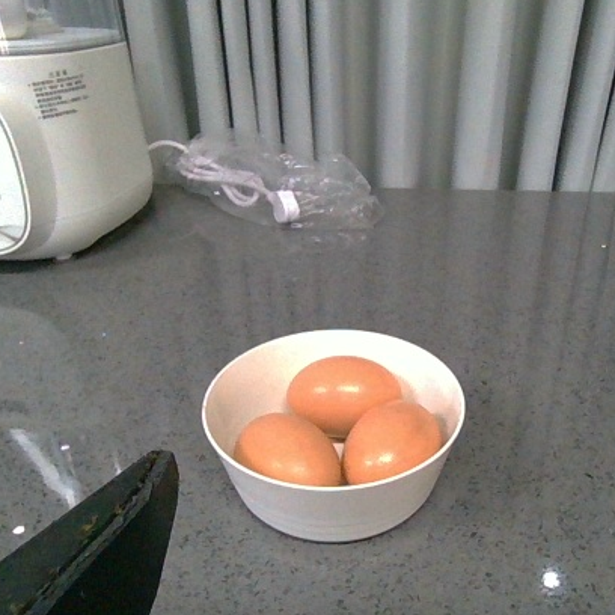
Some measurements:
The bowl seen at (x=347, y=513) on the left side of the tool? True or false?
true

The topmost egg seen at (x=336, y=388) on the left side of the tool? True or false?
true

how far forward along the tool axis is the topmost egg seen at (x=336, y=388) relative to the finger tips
Close to 16.6 centimetres.

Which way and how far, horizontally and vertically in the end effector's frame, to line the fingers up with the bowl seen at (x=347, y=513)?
To line the gripper up with the bowl seen at (x=347, y=513) in its own frame, it should move 1.4 centimetres to the left and 11.2 centimetres down.

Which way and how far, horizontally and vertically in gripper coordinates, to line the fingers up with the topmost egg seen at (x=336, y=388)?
Move the gripper 2.1 centimetres to the left and 9.7 centimetres down.

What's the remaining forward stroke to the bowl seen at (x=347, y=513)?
About 9.8 centimetres, forward only.

